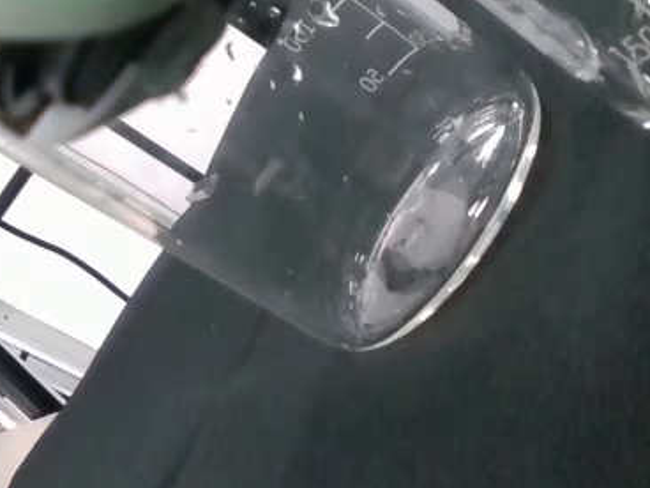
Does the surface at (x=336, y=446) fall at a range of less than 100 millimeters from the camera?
No
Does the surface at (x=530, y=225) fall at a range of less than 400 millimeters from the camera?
Yes
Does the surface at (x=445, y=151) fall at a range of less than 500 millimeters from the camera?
Yes
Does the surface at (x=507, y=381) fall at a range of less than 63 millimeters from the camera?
No
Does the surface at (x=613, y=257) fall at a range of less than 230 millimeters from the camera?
Yes
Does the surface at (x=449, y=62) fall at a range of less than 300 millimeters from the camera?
Yes
